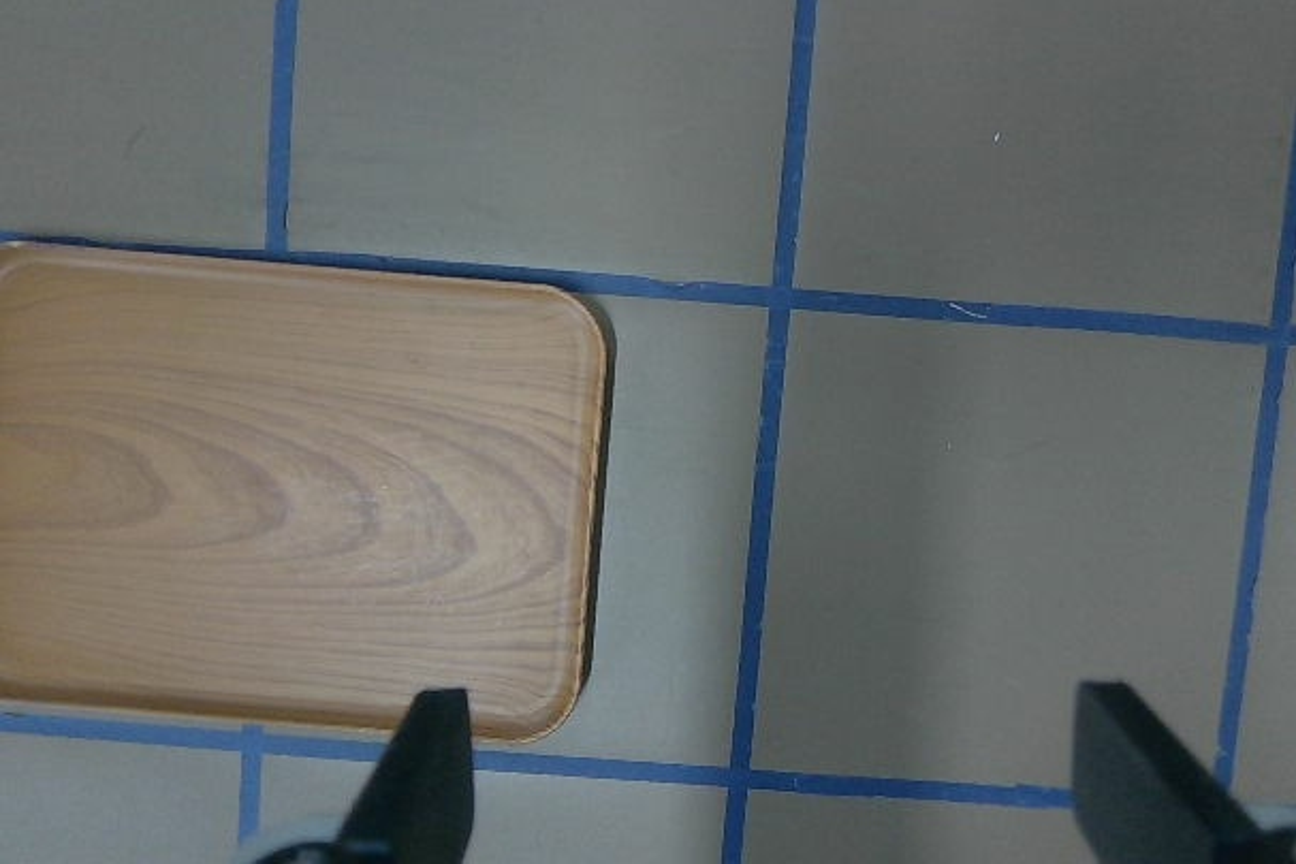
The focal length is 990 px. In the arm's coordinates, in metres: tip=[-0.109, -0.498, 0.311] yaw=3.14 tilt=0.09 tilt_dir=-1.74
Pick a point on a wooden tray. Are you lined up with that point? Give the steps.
Wooden tray: pixel (276, 493)
Where the gripper would land: (711, 455)
Error right in the image ≈ -0.213 m
Error up in the image ≈ -0.014 m
Image right, in the arm's axes = (cos(yaw), sin(yaw)) = (cos(3.14), sin(3.14)) = (-1.000, 0.002)
Image up, in the arm's axes = (-sin(yaw), cos(yaw)) = (-0.002, -1.000)
Move = error right * image right + error up * image up = -0.213 * (-1.000, 0.002) + (-0.014) * (-0.002, -1.000) = (0.213, 0.014) m
Target = tip + move = (-0.109, -0.498) + (0.213, 0.014) = (0.104, -0.484) m
Length of the move = sqrt(0.213^2 + 0.014^2) = 0.213 m
Lined up (within 0.02 m)? 0.213 >= 0.02, so no
